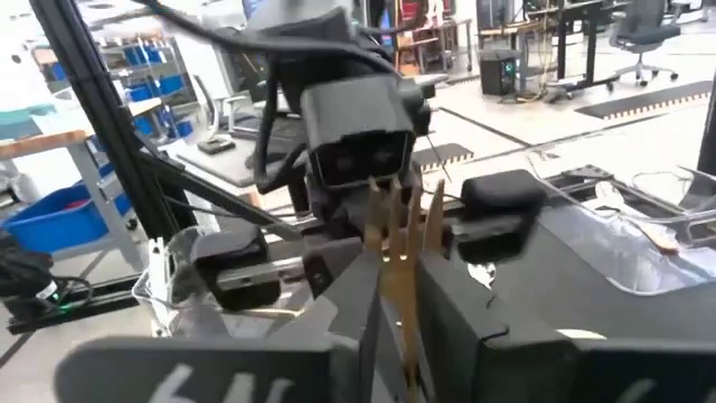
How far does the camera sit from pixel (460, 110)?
~4424 millimetres
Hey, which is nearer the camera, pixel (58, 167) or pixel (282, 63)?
Pixel (282, 63)
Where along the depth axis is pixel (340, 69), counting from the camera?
~203 millimetres
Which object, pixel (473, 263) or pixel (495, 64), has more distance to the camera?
Pixel (495, 64)
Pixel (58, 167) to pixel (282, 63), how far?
~2589 millimetres
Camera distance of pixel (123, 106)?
~436 millimetres
